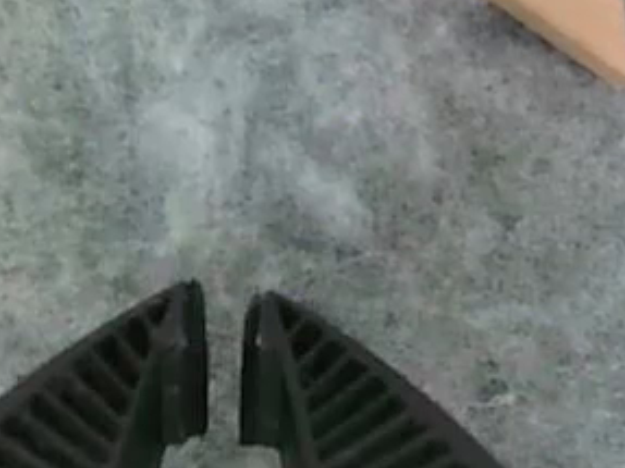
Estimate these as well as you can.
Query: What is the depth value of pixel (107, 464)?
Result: about 0.099 metres
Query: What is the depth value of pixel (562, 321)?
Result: about 0.152 metres
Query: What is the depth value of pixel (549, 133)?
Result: about 0.151 metres
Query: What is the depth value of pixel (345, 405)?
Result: about 0.110 metres
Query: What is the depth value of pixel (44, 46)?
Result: about 0.134 metres
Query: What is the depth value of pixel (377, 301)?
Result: about 0.145 metres
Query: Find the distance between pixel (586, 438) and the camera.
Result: about 0.153 metres
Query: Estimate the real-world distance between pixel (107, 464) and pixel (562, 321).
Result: about 0.079 metres
